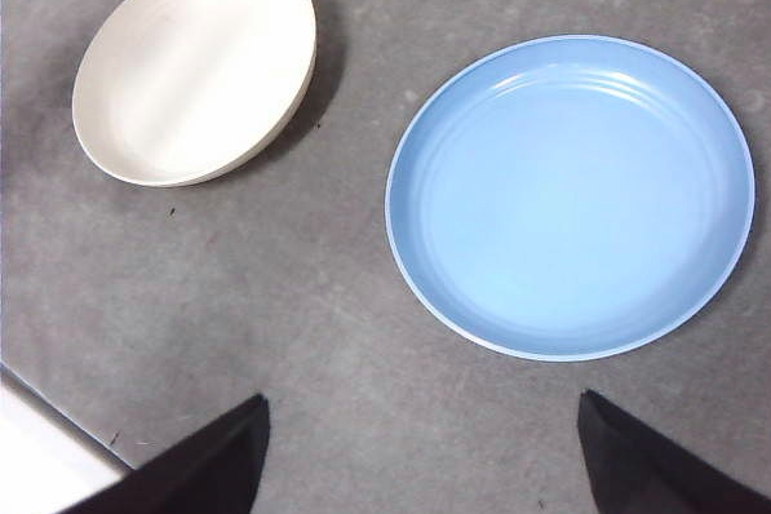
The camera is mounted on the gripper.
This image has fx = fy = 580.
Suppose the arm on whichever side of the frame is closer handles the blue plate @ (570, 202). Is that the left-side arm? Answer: no
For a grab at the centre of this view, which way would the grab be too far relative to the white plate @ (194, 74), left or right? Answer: right
